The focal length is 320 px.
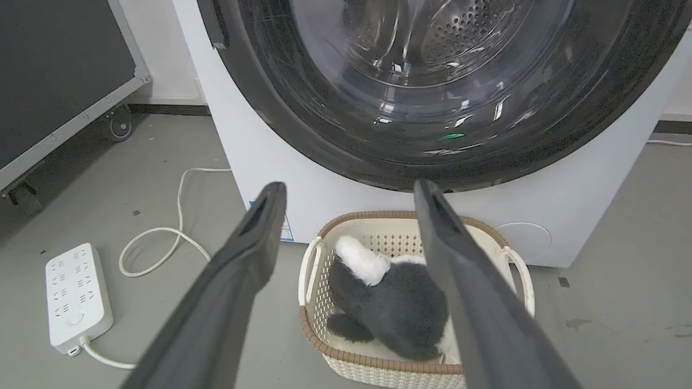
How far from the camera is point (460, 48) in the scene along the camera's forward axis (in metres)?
0.394

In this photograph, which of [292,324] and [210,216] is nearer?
[292,324]

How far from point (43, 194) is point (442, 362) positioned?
3.735ft

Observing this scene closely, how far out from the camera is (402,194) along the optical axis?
52.5 centimetres

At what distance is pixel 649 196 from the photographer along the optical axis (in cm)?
72.2

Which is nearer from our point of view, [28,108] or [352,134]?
[352,134]

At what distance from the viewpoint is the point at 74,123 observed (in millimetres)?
882

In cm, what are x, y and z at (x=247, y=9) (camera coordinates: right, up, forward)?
(-11.3, 21.1, 35.6)

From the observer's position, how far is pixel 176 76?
1.120 m

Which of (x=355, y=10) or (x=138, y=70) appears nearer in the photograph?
(x=355, y=10)

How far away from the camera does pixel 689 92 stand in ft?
2.612

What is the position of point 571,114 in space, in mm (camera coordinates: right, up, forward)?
(248, 88, 334)

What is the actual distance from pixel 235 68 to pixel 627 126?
496 millimetres

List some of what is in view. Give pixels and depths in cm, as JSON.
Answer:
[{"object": "black wheeled case", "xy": [25, 41], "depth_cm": 72.6}]

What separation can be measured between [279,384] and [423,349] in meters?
0.232

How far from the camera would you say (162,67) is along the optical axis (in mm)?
1103

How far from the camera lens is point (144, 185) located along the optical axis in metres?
0.918

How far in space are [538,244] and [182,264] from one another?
2.284 feet
